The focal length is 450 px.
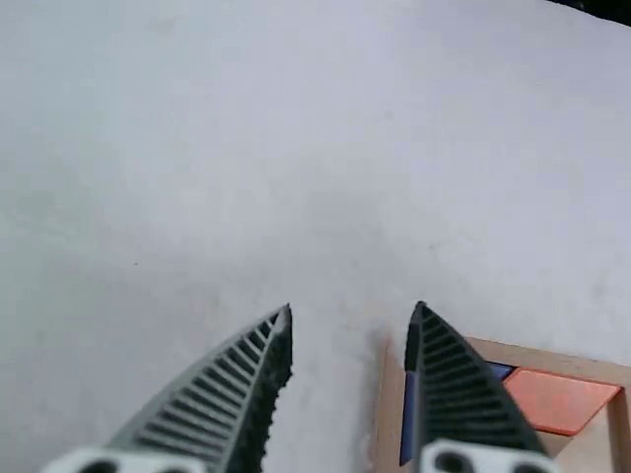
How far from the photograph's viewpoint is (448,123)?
231mm

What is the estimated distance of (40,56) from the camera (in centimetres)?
21.8

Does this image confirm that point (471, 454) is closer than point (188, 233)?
Yes

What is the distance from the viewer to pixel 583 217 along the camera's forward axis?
221mm

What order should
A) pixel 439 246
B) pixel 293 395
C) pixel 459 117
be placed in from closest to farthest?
pixel 293 395, pixel 439 246, pixel 459 117

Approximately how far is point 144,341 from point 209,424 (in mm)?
99

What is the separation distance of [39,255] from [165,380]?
73mm

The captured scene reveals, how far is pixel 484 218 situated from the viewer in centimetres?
21.4

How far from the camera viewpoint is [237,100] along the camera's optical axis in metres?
0.221

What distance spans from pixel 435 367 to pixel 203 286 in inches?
4.28

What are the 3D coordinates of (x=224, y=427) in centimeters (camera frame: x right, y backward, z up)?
(-1.6, -8.8, -3.8)

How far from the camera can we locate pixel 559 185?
226 mm

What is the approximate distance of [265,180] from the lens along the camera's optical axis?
208 millimetres

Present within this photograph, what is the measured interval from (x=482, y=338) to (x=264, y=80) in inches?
6.28

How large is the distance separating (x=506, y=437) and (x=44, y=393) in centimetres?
15.8

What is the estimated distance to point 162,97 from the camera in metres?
0.217

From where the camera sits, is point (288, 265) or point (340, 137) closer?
point (288, 265)

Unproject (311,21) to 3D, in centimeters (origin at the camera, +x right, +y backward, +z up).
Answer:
(0.3, -24.5, 11.4)

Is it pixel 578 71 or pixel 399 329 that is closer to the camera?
pixel 399 329

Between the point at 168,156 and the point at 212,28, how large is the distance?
7.9 cm

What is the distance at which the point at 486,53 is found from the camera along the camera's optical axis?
25.1cm

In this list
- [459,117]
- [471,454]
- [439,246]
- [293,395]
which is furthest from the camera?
[459,117]

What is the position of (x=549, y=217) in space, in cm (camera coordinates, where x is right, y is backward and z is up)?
(11.9, -21.8, 0.7)
